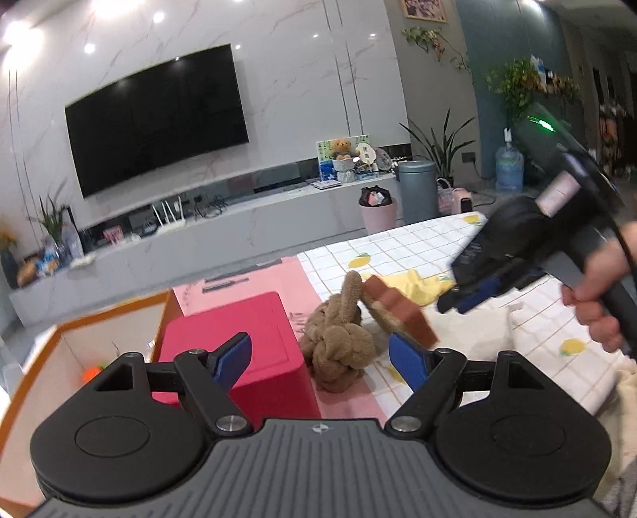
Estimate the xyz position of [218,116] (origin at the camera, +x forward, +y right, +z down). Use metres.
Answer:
(1.557, -0.606, -0.904)

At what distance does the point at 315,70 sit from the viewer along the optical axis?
5.498ft

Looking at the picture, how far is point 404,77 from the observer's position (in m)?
1.829

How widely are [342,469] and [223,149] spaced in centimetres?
195.7

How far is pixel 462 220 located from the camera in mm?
705

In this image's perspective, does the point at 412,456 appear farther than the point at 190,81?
No

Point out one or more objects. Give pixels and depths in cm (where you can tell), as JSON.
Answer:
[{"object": "sponge", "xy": [400, 314], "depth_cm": 30.9}, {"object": "plush", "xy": [339, 342], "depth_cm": 29.8}, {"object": "red box", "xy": [266, 332], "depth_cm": 25.1}, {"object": "orange-rimmed bin", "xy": [47, 358]}]

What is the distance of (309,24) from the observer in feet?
4.989

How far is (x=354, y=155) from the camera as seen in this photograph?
1.880m

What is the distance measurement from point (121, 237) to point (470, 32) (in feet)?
10.736

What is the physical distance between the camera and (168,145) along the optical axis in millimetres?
1541

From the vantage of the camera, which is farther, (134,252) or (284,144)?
(284,144)

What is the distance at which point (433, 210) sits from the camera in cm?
175.1

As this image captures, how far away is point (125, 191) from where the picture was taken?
163.6 centimetres

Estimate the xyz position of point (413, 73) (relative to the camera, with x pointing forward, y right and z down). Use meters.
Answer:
(1.830, 0.715, -1.461)

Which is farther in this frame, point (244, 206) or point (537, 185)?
point (537, 185)

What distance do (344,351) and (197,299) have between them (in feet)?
1.267

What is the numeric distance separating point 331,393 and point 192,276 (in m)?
1.595
